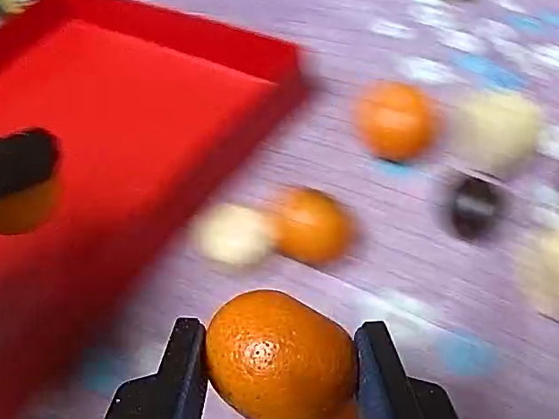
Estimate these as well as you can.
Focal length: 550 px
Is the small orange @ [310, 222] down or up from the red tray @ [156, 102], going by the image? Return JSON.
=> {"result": "down"}
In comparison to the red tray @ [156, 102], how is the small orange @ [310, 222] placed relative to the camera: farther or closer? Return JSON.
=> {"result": "closer"}
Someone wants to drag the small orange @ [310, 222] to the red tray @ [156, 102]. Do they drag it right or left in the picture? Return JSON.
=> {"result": "left"}
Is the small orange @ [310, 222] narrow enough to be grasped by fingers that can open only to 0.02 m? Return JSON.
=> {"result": false}
